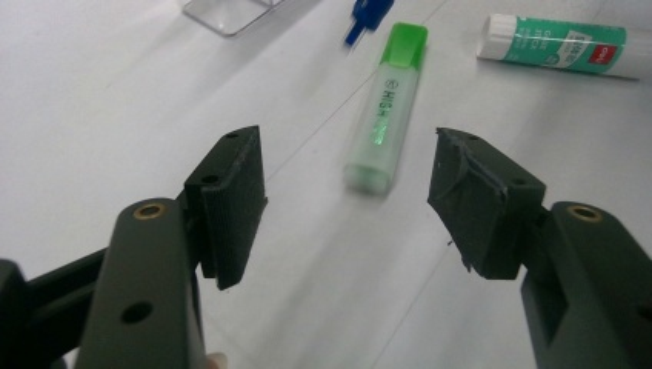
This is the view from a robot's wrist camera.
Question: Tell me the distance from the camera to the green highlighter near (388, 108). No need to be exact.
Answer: 177 mm

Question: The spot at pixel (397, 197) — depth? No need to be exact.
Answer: 167 mm

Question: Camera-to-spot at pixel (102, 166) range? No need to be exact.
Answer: 184 mm

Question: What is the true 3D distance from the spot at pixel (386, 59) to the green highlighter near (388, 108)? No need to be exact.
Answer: 38 mm

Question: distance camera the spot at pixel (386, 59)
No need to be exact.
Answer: 195 mm

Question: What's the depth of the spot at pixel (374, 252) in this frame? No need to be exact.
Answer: 154 mm

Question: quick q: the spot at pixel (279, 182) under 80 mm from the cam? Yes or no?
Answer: no

